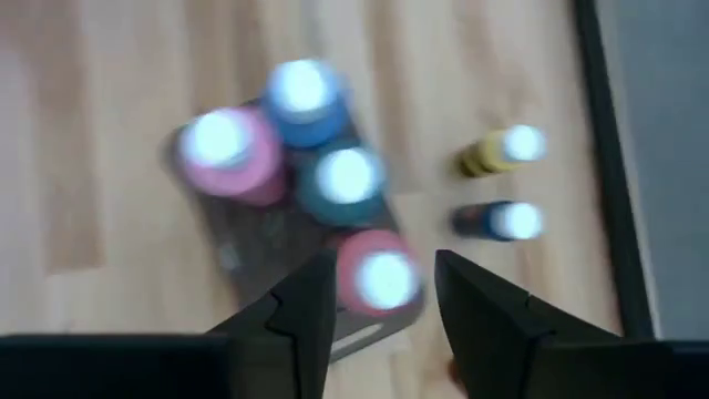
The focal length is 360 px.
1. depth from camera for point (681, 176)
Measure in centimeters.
Estimated at 40.9 cm.
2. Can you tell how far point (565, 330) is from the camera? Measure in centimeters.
The depth is 6.0 cm.
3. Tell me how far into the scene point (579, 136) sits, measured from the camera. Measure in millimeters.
Roughly 377 mm from the viewpoint.
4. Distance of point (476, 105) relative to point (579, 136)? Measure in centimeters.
Around 11.8 cm.
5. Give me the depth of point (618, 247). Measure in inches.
14.5 in from the camera.
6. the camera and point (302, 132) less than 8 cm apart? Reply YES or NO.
NO
